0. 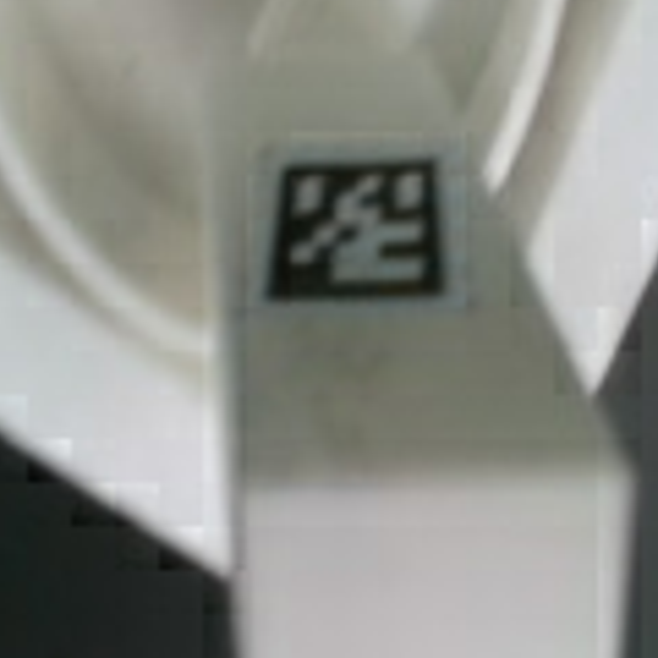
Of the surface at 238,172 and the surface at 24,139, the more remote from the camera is the surface at 24,139.
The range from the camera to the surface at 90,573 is 21.5 centimeters.
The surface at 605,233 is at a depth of 14.8 centimeters.
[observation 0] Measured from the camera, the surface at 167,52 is 16.4 centimeters away.
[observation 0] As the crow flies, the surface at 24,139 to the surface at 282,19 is 4.6 centimeters.
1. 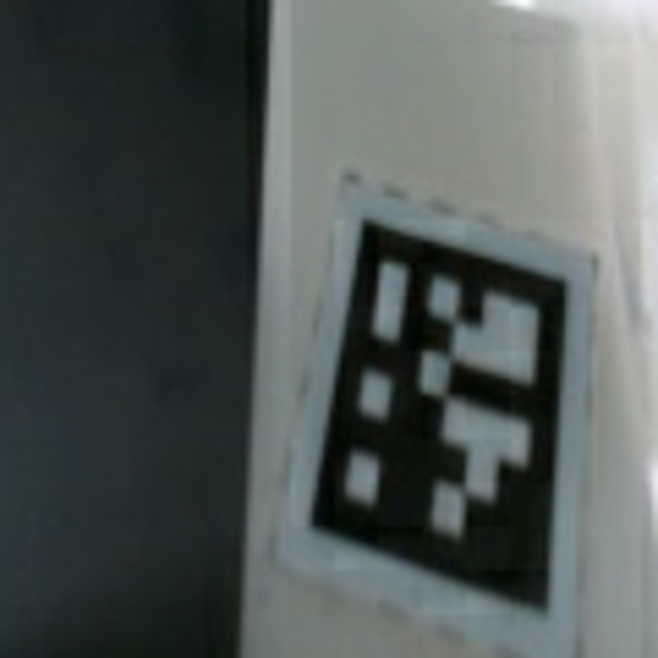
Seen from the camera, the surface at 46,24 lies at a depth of 19.9 centimeters.
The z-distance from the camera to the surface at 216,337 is 22.3 centimeters.
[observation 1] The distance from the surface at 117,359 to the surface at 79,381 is 1.1 centimeters.
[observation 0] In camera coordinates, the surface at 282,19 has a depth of 15.8 centimeters.
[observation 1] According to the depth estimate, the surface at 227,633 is 25.4 centimeters from the camera.
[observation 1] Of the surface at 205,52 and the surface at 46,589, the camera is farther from the surface at 46,589.
